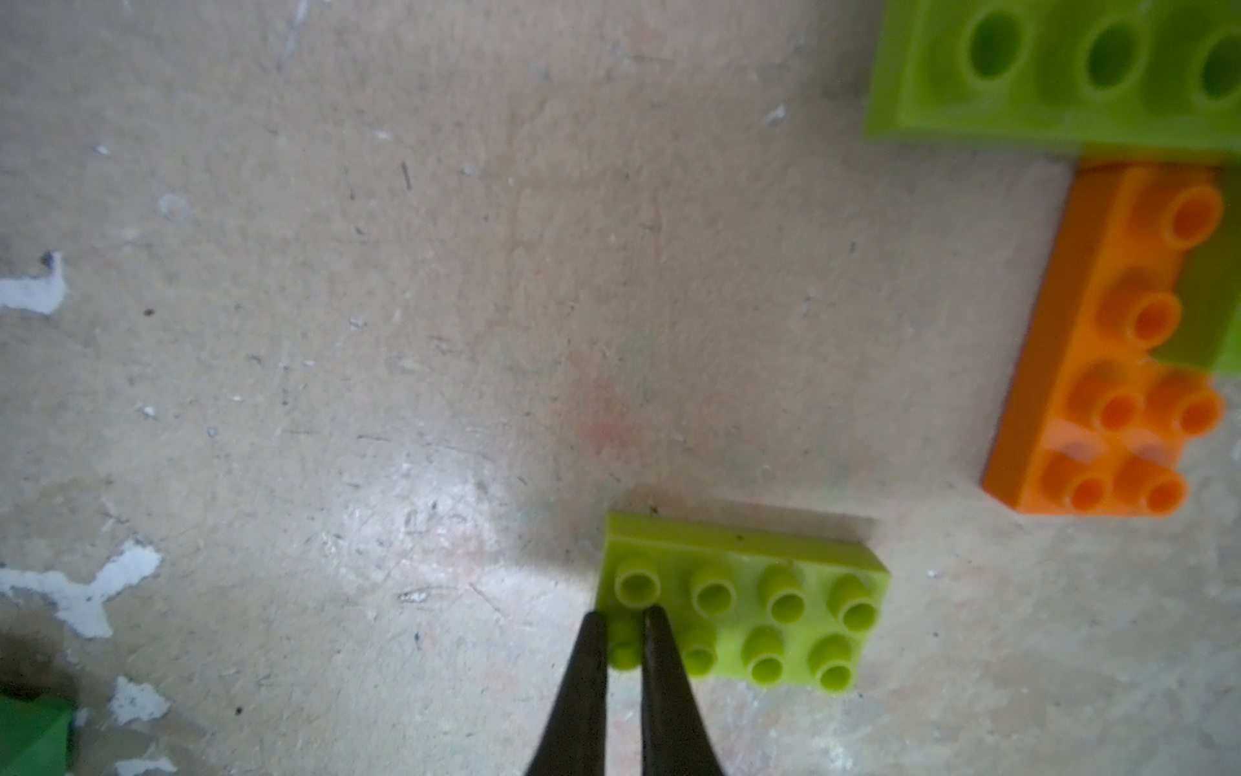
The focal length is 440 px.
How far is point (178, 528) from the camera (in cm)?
9.6
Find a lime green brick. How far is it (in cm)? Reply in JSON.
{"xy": [759, 604], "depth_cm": 9.5}
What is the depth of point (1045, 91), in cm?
6.1
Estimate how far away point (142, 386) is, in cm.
8.7
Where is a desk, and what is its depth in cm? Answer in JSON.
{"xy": [403, 335], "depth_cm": 8.6}
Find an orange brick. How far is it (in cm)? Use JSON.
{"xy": [1109, 376], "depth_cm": 8.3}
